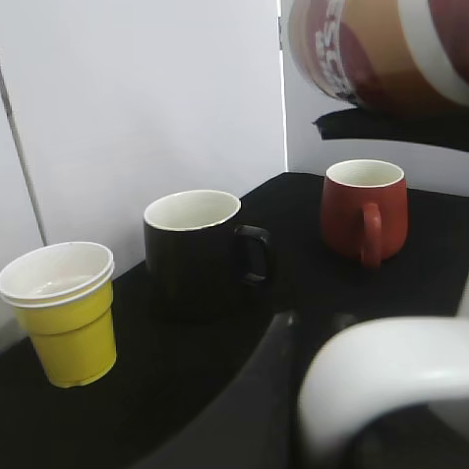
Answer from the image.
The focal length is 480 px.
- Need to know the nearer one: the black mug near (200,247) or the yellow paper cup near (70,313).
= yellow paper cup
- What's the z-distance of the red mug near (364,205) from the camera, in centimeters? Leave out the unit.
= 45.3
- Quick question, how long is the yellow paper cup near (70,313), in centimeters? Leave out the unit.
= 10.1
